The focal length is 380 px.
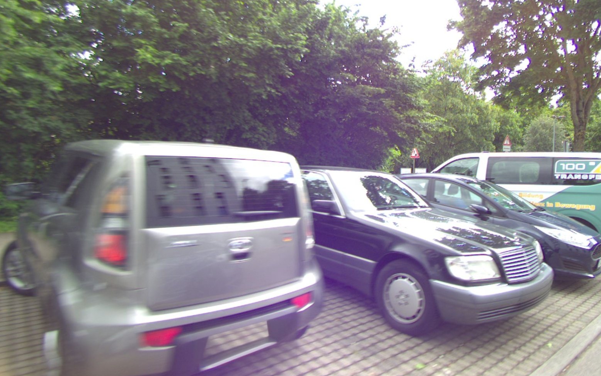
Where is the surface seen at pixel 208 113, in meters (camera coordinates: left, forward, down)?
(2.66, 11.25, -2.08)

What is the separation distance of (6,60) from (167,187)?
26.3 ft

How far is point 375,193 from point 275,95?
252 inches

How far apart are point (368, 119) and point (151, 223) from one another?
1299 centimetres

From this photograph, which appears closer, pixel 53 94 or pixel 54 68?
pixel 54 68

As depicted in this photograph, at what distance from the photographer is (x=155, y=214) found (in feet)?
8.15

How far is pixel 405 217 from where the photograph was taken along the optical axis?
13.0 ft

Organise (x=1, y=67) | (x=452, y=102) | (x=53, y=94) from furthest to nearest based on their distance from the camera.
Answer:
(x=452, y=102), (x=53, y=94), (x=1, y=67)

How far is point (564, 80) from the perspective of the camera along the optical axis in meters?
11.9

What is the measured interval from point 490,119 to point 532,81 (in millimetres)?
35733

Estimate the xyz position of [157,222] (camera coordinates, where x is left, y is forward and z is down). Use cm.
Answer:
(92, 255, 21)

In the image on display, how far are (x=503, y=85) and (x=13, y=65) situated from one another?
12609mm

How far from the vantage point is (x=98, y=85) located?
817cm

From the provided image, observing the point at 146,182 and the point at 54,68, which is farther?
the point at 54,68

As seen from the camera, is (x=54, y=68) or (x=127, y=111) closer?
(x=54, y=68)

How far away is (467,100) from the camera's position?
42.2 meters

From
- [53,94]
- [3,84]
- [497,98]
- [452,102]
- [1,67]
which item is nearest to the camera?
[1,67]

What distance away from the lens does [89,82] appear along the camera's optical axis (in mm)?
9733

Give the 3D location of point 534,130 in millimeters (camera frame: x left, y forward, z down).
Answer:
(-26909, 42429, -6305)

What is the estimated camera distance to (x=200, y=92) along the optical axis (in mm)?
9781

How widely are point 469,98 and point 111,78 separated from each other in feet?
140

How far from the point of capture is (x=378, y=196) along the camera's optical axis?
5980 mm

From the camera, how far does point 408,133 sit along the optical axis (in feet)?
44.5
